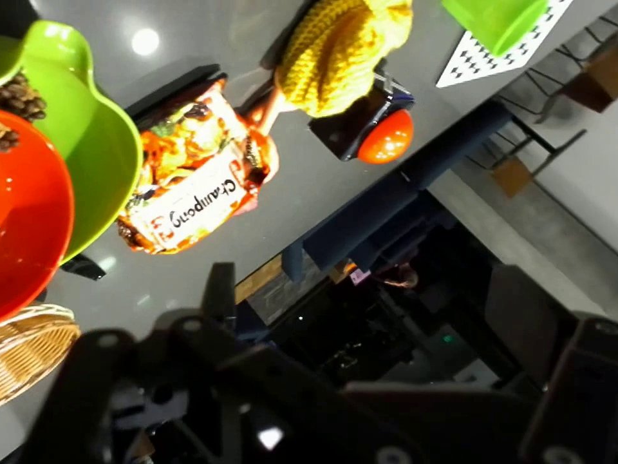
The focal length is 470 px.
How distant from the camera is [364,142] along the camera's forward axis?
2.160 ft

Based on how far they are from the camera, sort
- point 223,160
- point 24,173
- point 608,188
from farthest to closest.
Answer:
point 608,188 → point 223,160 → point 24,173

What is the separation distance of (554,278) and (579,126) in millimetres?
1790

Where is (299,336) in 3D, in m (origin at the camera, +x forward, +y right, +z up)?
(6.318, -0.132, -1.391)

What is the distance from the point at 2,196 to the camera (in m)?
0.338

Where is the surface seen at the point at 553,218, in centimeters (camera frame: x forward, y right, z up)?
(541.8, 268.3, 15.3)

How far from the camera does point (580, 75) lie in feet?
13.092

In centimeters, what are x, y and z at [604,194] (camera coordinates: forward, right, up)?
(466.9, 278.0, 35.0)

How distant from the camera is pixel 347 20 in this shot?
0.454 meters

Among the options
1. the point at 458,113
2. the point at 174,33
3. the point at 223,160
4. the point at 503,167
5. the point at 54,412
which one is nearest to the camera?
the point at 54,412

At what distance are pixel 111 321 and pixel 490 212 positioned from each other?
18.144ft

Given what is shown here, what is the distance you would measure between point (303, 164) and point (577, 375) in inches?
27.89

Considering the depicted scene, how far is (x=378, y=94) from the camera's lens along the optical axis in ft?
2.010

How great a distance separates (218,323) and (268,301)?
507.8cm

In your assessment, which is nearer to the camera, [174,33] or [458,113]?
[174,33]

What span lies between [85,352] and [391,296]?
645.9 centimetres

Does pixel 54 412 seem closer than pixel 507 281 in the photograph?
Yes

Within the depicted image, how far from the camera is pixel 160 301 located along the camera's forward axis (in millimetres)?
815

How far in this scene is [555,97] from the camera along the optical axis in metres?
4.309

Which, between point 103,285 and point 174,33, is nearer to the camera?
point 174,33

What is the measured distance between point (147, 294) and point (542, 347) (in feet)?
2.310

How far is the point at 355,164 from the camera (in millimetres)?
983

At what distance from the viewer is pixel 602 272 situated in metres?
5.202
